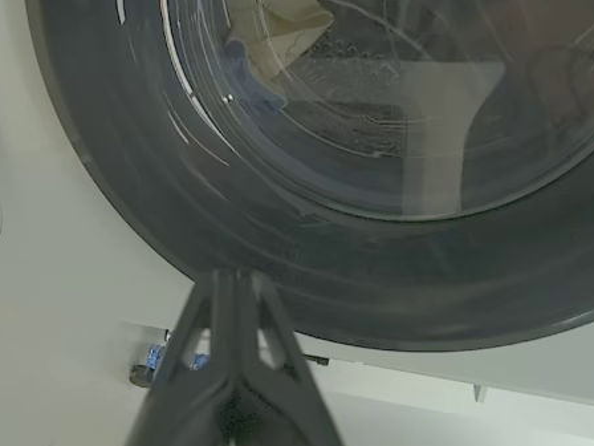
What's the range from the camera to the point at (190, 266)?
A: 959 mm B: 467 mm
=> B
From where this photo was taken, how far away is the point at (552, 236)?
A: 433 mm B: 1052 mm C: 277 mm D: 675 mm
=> A
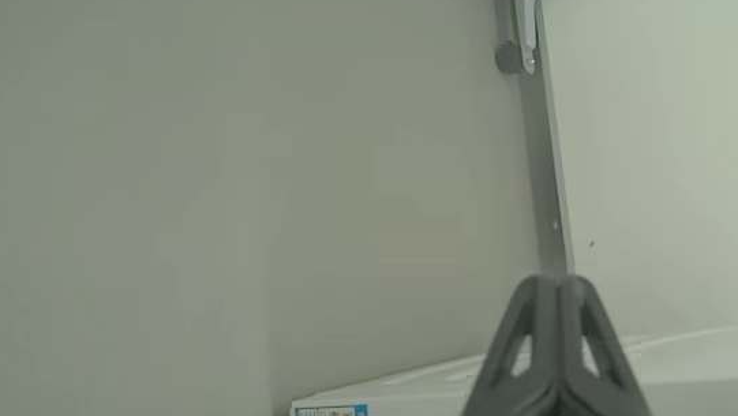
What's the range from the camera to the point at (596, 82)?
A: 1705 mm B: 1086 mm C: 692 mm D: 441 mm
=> B
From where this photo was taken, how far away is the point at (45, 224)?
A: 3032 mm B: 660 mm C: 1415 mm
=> B
